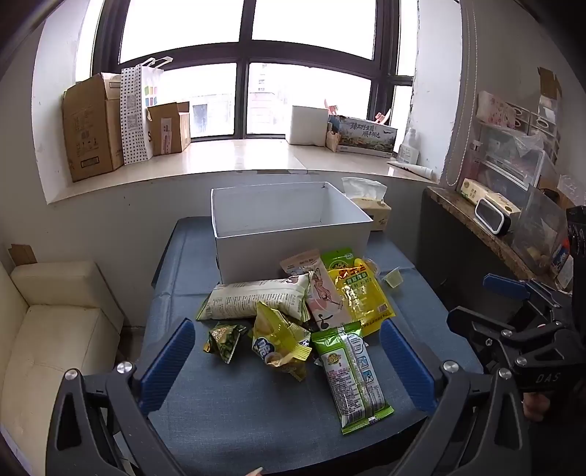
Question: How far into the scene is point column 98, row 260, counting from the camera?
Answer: ~59.5 centimeters

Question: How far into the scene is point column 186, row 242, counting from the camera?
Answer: ~50.3 centimeters

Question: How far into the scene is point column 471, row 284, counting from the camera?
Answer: ~104.3 centimeters

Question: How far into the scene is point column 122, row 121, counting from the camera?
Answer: ~54.5 centimeters

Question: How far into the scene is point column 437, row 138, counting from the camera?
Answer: ~65.7 centimeters

